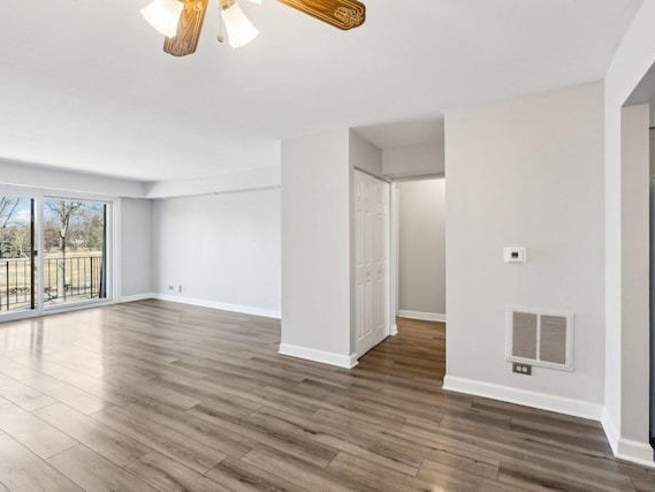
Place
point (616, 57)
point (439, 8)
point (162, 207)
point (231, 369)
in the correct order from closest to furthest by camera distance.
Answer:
point (439, 8)
point (616, 57)
point (231, 369)
point (162, 207)

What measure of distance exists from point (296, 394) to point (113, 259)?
5.70 m

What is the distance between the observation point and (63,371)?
3.37 m

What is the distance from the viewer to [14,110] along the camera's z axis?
9.66 feet

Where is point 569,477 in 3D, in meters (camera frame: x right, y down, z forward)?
(1.35, 1.29, 1.94)

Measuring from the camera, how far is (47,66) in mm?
2202

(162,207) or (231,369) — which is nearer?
(231,369)

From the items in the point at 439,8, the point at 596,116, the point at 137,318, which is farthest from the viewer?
the point at 137,318

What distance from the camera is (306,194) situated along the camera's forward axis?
3719 millimetres

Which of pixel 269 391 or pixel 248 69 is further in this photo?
pixel 269 391

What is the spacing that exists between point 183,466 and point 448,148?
9.91 feet

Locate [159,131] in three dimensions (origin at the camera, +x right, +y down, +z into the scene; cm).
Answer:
(-181, -122, 365)

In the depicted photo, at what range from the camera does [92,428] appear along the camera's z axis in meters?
2.38

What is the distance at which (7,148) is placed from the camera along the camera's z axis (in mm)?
4192

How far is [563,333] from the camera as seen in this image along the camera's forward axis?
2.60 meters

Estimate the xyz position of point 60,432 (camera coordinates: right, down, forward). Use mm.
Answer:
(-1832, 1279, 2313)

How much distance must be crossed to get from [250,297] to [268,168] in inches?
89.5

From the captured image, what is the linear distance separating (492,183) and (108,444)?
335 cm

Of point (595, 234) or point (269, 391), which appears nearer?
point (595, 234)

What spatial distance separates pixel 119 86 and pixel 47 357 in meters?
3.13

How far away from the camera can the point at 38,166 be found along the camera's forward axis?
5.28 metres

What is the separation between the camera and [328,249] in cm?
360

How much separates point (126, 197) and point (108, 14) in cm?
604
